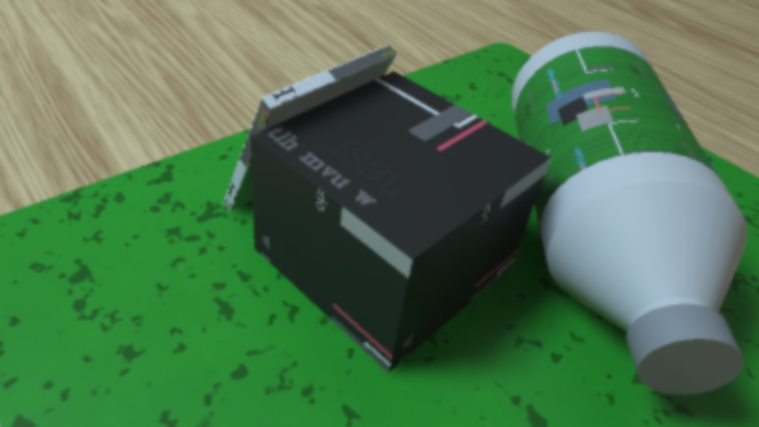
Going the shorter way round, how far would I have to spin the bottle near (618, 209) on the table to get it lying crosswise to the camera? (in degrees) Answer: about 87°
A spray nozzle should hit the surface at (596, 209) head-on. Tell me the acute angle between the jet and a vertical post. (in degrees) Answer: about 58°
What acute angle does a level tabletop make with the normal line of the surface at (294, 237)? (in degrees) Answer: about 0°
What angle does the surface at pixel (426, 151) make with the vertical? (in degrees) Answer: about 90°
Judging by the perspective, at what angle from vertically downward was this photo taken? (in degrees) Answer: about 47°
